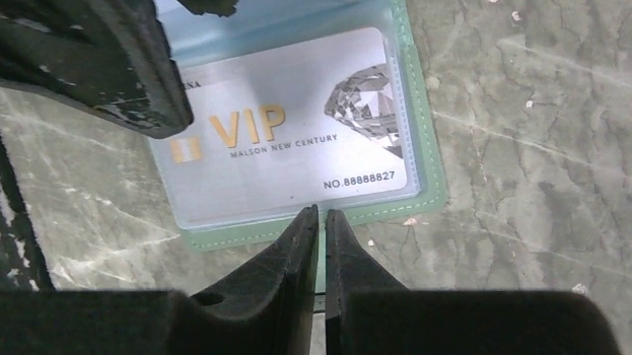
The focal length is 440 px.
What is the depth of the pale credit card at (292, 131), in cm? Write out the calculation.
Actual size ≈ 8.8 cm
Opposite edges: (158, 161), (397, 109)
Apparent size = sqrt((397 - 158)^2 + (161 - 109)^2) = 245 px
Distance from the camera = focal length * actual size / apparent size = 440 * 8.8 / 245 = 15.8 cm
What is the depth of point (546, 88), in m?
0.144
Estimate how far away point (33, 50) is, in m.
0.079
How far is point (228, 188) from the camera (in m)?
0.159
